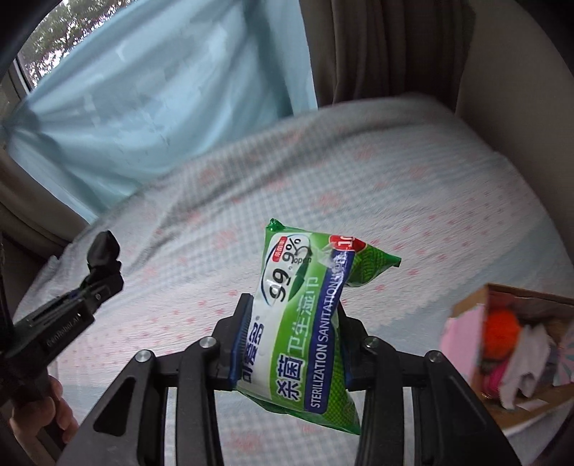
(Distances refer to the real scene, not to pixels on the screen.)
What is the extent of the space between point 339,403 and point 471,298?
0.972 ft

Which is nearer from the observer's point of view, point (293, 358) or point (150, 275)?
point (293, 358)

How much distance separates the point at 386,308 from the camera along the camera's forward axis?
11.11 inches

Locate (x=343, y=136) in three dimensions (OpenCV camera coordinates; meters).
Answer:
(0.122, -0.246, 0.442)

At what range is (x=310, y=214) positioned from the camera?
38.1 centimetres

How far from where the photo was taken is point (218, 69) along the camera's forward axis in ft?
1.692

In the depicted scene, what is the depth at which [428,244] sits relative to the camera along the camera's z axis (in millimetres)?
306

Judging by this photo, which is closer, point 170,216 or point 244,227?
point 244,227

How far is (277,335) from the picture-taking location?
0.080m

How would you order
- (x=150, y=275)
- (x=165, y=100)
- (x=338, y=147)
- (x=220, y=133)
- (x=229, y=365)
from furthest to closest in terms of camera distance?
(x=220, y=133) > (x=165, y=100) > (x=338, y=147) > (x=150, y=275) > (x=229, y=365)

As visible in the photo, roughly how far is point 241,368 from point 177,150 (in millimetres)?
843

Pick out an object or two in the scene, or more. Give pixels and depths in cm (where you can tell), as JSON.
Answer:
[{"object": "pale blue curtain", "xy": [161, 100], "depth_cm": 52.6}, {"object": "cardboard box", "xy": [517, 344]}]

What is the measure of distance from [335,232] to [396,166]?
202mm

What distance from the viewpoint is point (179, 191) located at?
18.14 inches

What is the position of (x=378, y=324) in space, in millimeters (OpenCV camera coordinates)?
(124, 110, 274)

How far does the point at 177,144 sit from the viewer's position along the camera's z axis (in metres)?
0.679

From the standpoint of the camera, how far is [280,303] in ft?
0.285

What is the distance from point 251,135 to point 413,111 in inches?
17.49
